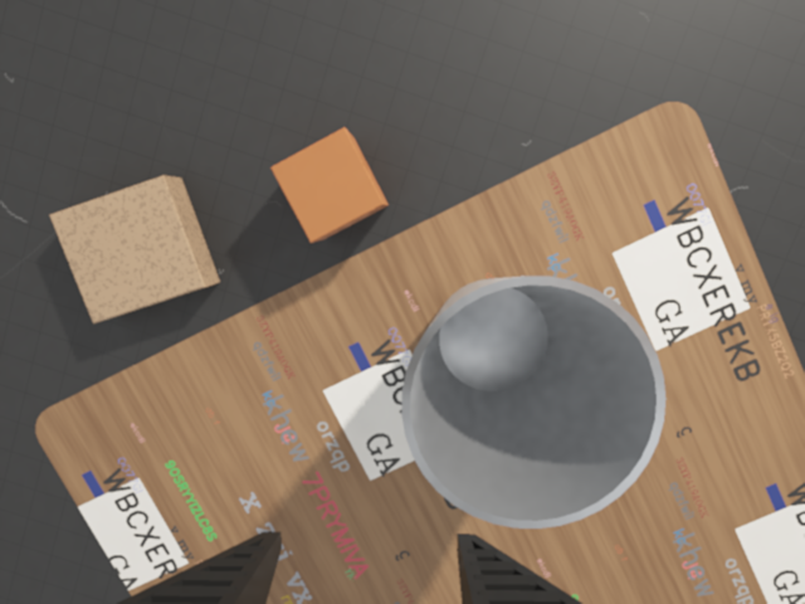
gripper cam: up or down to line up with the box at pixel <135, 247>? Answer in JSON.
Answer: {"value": "up"}
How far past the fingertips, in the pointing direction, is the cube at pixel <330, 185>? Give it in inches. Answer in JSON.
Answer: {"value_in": 5.3}
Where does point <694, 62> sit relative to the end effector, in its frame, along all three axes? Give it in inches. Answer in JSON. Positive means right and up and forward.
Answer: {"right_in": 5.8, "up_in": 6.0, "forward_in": 6.7}
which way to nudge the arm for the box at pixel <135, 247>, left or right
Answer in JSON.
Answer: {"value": "left"}
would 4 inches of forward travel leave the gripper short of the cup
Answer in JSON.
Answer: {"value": true}
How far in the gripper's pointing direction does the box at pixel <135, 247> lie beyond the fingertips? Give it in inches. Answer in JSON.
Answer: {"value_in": 6.0}
